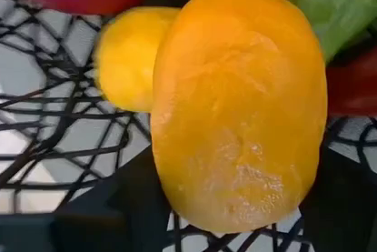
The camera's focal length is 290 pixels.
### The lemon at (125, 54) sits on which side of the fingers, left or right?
left

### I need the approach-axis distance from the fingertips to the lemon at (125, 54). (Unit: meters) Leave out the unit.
0.026

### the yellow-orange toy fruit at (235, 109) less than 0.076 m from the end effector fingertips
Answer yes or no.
Yes.

